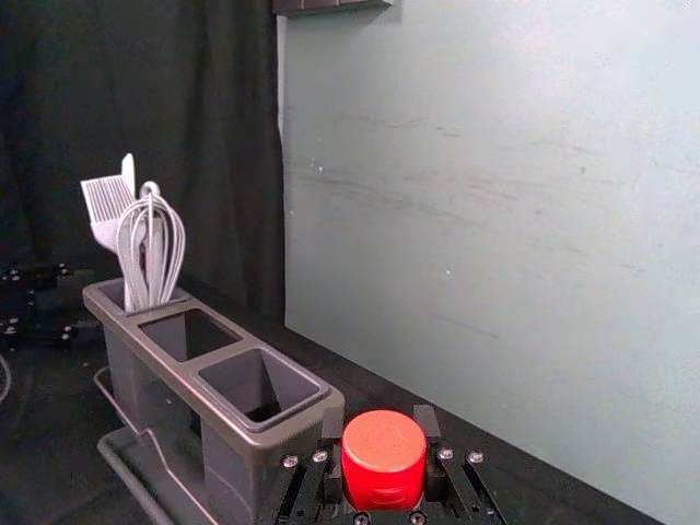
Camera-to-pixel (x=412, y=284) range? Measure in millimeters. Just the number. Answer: 825
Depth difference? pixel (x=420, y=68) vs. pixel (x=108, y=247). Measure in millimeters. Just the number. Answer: 400
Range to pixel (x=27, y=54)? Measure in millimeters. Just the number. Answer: 690
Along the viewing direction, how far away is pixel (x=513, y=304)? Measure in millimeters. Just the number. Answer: 708
